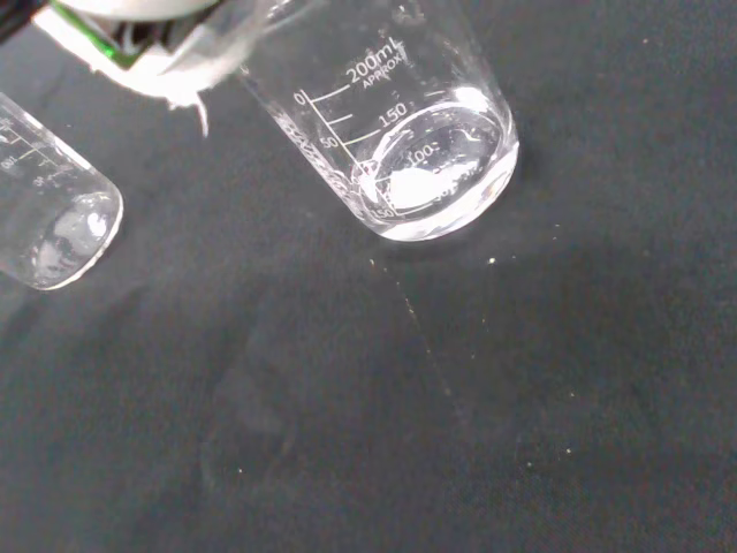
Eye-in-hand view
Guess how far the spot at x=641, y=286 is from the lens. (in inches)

7.4 inches

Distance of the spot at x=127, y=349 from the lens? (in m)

0.282 meters

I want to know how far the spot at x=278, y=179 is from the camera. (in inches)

11.6 inches

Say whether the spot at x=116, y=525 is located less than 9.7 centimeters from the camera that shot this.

no

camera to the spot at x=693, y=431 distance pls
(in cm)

16.3 centimeters

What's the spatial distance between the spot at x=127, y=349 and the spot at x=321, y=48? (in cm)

16.0 centimeters

